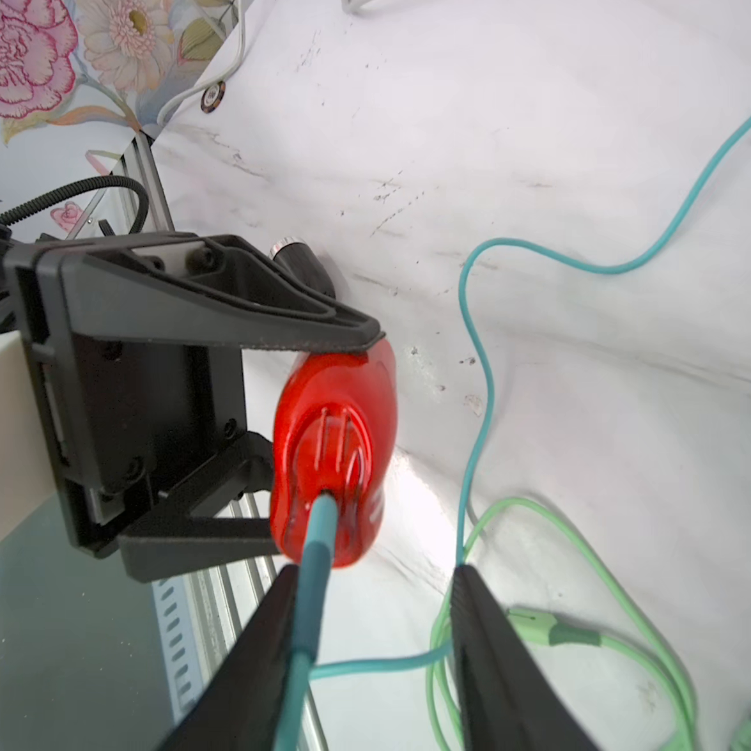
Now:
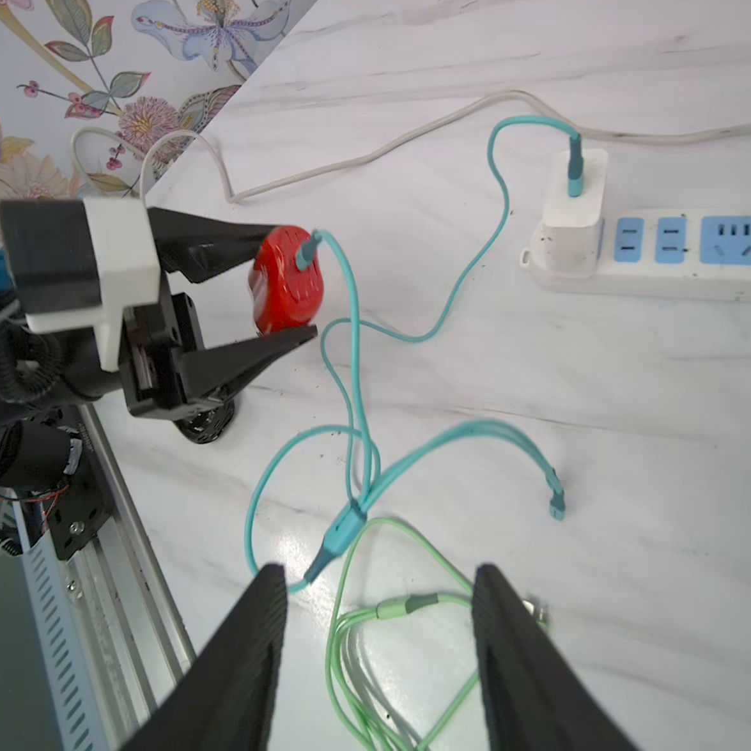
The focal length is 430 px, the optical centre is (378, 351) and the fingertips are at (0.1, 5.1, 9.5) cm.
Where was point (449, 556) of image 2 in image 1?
[624, 582]
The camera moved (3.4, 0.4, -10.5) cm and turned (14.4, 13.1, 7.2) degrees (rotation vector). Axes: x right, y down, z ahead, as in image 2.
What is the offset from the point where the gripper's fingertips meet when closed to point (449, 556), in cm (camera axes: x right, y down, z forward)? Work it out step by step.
In image 1: (624, 582)
Lens distortion: small
Without the rotation = (624, 582) rotated by (-14.4, -13.1, -7.2) degrees = (570, 676)
Parallax in x = 570 − 449 = 121 px
Pixels from centre = 570 − 378 = 192 px
Depth = (focal length × move right − pixels from centre × move ahead) / parallax = (430 × 3.4 − 192 × (-10.5)) / 121 = (1462 − (-2016)) / 121 = 3478 / 121 = 28.7 cm
Right of the camera ≈ 4.7 cm
Down from the camera ≈ 12.8 cm
From the fingertips = (right, down, depth) − fingertips = (4.7, 12.8, 28.7) − (0.1, 5.1, 9.5) = (4.6, 7.7, 19.2) cm
Between the fingers? no
